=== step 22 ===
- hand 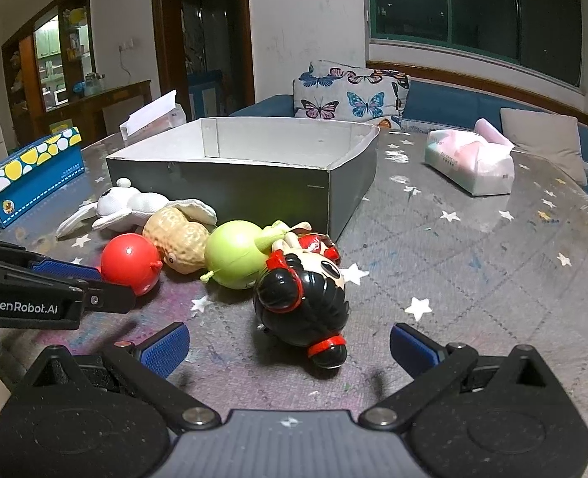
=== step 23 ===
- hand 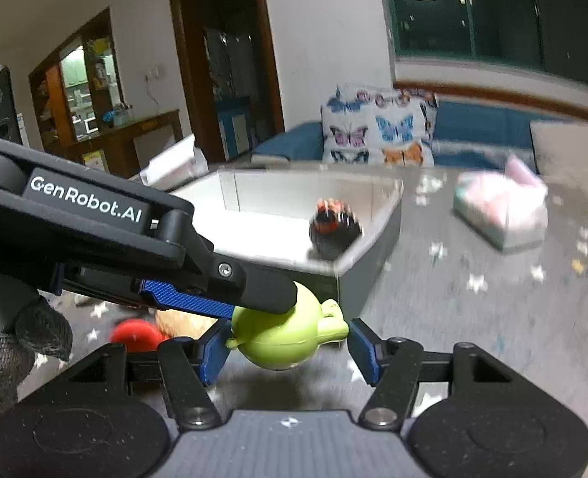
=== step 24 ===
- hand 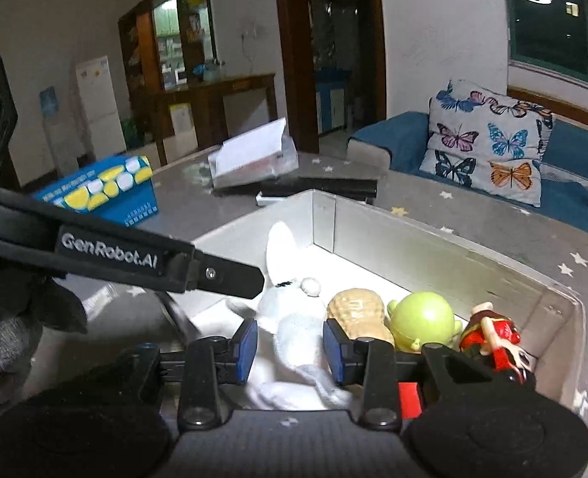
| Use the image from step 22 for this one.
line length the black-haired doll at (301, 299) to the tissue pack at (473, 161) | 319mm |
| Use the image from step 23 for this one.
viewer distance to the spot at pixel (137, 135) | 2088mm |
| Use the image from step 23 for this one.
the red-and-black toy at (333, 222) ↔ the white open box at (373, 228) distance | 51mm |
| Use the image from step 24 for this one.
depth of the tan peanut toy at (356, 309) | 213mm |
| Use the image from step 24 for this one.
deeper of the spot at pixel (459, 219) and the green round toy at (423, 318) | the spot at pixel (459, 219) |
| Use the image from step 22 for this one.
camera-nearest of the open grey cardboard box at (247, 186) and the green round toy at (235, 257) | the green round toy |
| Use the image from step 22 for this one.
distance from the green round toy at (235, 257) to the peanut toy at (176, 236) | 62mm |
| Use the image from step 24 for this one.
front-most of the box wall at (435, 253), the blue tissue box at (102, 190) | the box wall |
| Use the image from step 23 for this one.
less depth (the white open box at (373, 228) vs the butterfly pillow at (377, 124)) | the white open box |
